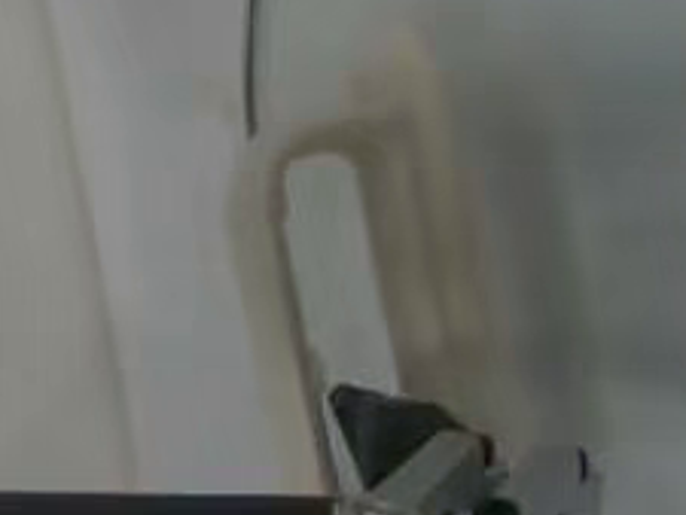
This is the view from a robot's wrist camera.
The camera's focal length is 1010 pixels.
distant one of the spot at [129, 196], the spot at [483, 220] = the spot at [129, 196]
camera range to the spot at [321, 364] = 376 millimetres
the spot at [544, 196] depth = 246 millimetres
nearer of the spot at [62, 388] and the spot at [626, 41] = the spot at [626, 41]
depth to the spot at [321, 44] = 312 millimetres
distance from the spot at [321, 364] to the spot at [129, 196] = 199 millimetres
real distance the spot at [626, 41] to the spot at [62, 388] = 488 millimetres
est. distance the spot at [544, 196] to the spot at [321, 44] = 98 millimetres
